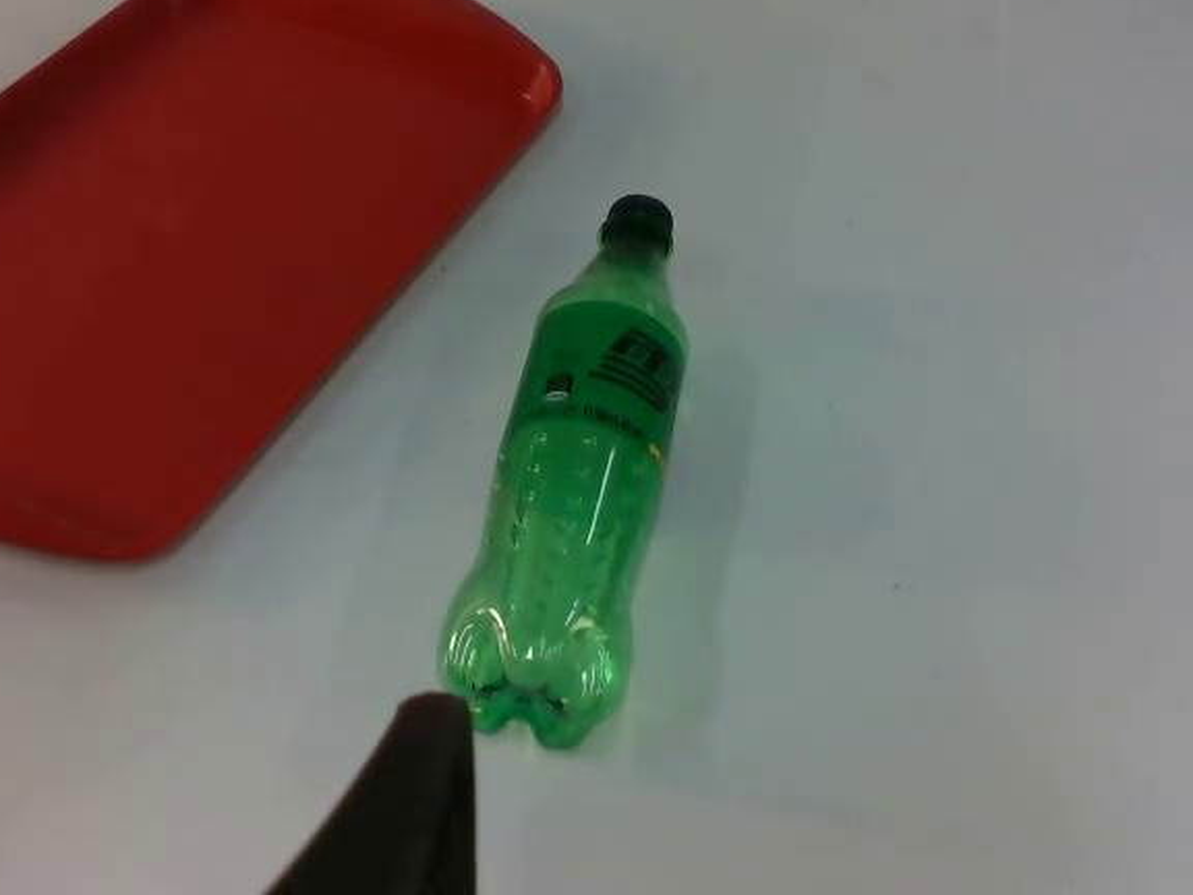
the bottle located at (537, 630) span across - 5.9cm.
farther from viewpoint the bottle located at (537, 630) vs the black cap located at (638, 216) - The black cap.
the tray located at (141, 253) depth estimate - 58.6cm.
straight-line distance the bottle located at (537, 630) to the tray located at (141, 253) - 29.8cm.
